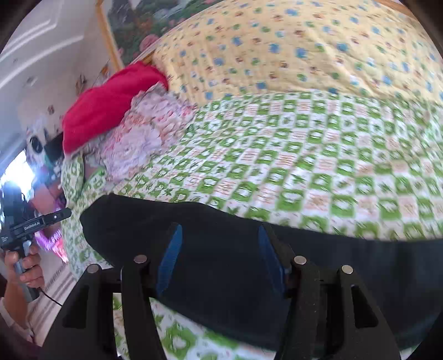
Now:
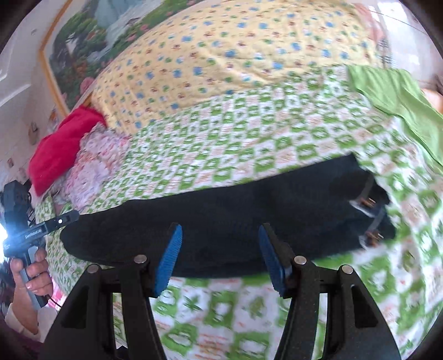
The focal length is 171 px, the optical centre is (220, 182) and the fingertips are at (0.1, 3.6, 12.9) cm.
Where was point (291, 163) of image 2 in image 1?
[414, 220]
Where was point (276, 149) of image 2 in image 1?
[397, 192]
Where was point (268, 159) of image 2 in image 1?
[391, 203]
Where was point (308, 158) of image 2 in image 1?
[427, 219]
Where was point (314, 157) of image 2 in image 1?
[431, 219]
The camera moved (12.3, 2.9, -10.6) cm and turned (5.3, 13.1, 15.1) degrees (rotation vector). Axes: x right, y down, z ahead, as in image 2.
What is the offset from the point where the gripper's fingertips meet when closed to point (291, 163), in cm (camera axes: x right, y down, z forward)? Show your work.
Match in image 1: (414, 220)
Lens distortion: too large to triangulate
Estimated depth ≈ 26.8 cm
Right of the camera ≈ 12.0 cm
Down from the camera ≈ -3.2 cm
Offset = (right, down, depth) − fingertips = (12.0, -3.2, 26.8) − (0.1, 3.6, 12.9) = (11.9, -6.8, 13.9) cm
Between the fingers? no
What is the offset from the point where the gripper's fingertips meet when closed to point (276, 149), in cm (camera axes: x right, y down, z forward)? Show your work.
Match in image 1: (397, 192)
Lens distortion: too large to triangulate
Estimated depth ≈ 31.7 cm
Right of the camera ≈ 11.1 cm
Down from the camera ≈ -6.4 cm
Offset = (right, down, depth) − fingertips = (11.1, -6.4, 31.7) − (0.1, 3.6, 12.9) = (11.0, -10.0, 18.8) cm
Between the fingers? no
